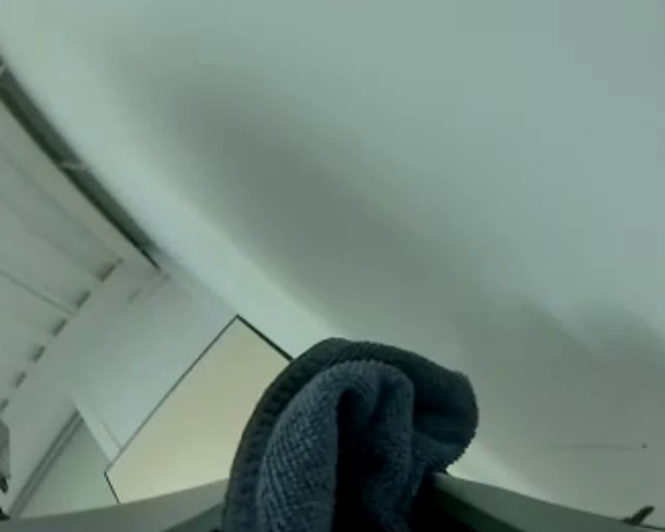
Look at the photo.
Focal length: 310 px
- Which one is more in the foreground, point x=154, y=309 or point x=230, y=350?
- point x=230, y=350
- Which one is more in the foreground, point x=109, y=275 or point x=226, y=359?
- point x=226, y=359
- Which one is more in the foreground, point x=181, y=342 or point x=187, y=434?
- point x=187, y=434
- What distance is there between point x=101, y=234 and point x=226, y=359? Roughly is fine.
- 1.2 m
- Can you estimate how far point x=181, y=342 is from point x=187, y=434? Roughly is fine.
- 0.8 m
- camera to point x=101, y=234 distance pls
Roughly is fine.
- 1.6 m
